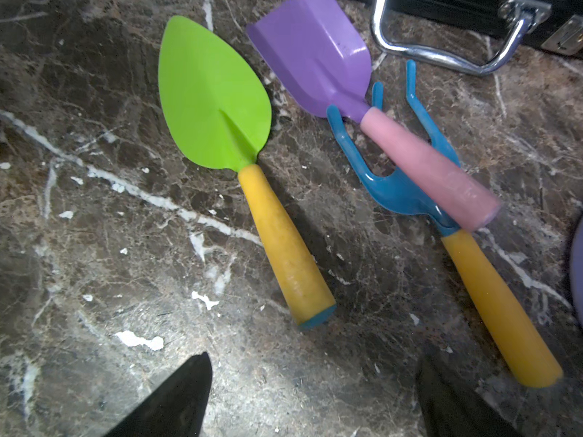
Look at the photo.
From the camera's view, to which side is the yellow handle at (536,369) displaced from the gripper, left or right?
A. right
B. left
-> A.
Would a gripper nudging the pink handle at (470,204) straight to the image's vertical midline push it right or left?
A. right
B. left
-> B.
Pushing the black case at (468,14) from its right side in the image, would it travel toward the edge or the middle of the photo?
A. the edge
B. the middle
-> B.
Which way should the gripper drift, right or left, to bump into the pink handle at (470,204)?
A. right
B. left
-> A.
